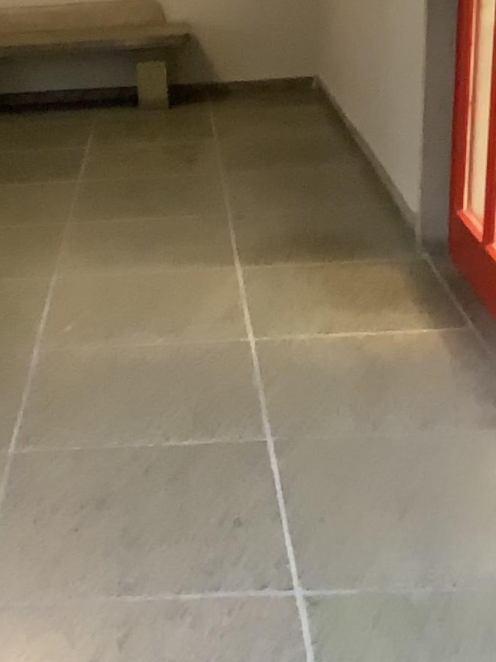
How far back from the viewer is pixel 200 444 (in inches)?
124

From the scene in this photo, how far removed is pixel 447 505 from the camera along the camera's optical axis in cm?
283

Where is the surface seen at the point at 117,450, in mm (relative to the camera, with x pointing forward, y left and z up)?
(3124, 346, -314)

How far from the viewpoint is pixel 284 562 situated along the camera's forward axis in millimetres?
2631

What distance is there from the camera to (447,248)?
159 inches

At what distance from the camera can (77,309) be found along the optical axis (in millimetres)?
4034

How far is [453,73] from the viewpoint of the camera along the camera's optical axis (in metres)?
3.84

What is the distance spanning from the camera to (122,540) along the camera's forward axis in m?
2.73

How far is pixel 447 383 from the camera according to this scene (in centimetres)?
344

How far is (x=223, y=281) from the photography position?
4238 millimetres
